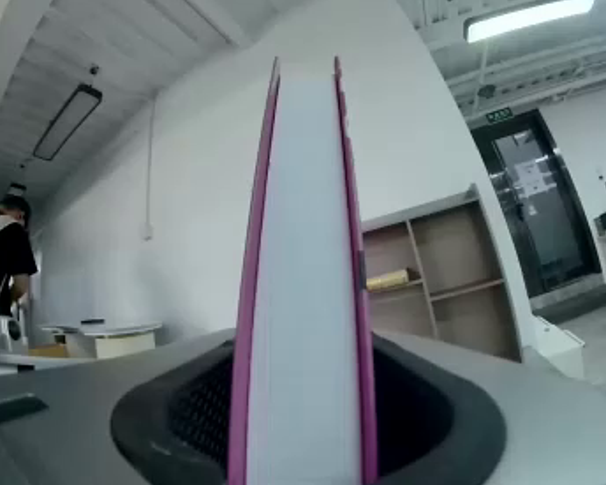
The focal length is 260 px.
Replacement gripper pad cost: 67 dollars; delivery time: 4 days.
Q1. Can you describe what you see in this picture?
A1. A tall white object with pinkish-purple sides stands upright close to the camera in a white-walled room, with a shelving unit and a dark-framed door on the right and a person in dark clothes at the far left.

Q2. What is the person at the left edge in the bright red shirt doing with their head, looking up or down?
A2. Down, but the shirt is black, not red.

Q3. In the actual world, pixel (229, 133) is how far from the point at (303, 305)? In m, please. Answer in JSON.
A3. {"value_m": 1.60}

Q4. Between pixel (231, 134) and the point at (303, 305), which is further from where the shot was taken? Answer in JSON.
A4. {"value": "pixel (231, 134)"}

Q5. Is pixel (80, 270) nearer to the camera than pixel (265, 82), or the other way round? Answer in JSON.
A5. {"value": "pixel (265, 82)"}

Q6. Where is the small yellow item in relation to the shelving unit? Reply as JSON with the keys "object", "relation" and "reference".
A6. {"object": "yellow item", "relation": "in", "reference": "shelving unit"}

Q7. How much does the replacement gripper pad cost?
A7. The replacement gripper pad costs 67 dollars.

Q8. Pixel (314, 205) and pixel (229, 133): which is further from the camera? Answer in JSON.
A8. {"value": "pixel (229, 133)"}

